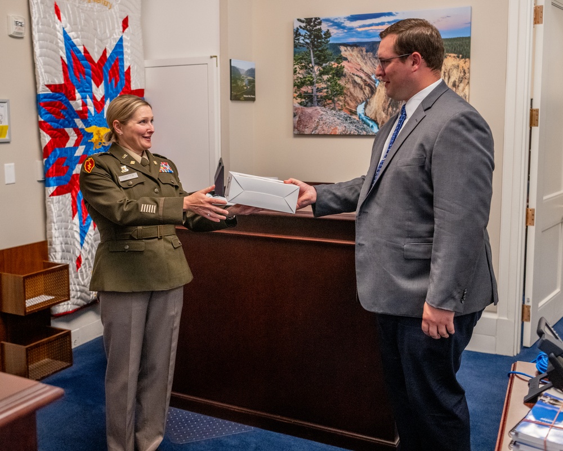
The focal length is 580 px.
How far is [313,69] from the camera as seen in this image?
13.3 ft

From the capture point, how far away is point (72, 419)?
2740mm

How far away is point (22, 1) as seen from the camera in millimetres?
3180

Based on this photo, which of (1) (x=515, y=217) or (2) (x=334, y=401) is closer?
(2) (x=334, y=401)

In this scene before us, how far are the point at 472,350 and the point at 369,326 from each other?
63.5 inches

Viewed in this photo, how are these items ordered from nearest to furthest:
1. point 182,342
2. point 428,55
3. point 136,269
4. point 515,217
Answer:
1. point 428,55
2. point 136,269
3. point 182,342
4. point 515,217

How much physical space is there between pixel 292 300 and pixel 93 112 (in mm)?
1930

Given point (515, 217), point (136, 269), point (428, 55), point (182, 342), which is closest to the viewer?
point (428, 55)

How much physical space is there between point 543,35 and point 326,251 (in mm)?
2055

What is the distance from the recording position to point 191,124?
4012 millimetres

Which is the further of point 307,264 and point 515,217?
point 515,217

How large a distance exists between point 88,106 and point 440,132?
8.53 ft

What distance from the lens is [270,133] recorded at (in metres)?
4.32

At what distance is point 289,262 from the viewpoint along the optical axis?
2.54m

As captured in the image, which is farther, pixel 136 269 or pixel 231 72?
pixel 231 72

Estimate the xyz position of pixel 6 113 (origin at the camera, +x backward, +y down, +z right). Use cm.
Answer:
(-312, -60, -148)

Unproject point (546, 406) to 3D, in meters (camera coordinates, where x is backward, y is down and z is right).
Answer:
(-1.58, 0.49, 0.73)

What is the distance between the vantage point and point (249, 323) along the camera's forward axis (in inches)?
105

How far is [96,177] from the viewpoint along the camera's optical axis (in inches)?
81.4

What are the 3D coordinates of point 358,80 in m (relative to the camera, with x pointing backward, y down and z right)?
(-3.94, -0.99, 0.52)

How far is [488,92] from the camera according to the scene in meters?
3.53

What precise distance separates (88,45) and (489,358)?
10.3 ft

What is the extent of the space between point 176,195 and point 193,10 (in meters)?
2.08
